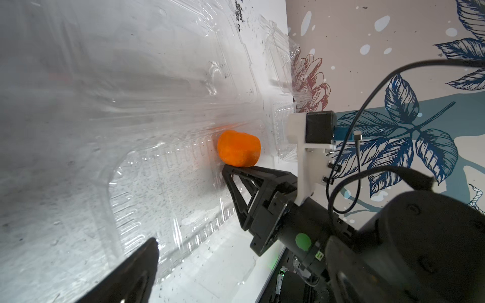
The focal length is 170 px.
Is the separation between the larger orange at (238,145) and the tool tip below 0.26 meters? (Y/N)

Y

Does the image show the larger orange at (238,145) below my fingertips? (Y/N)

N

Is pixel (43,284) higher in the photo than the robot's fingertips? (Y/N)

N

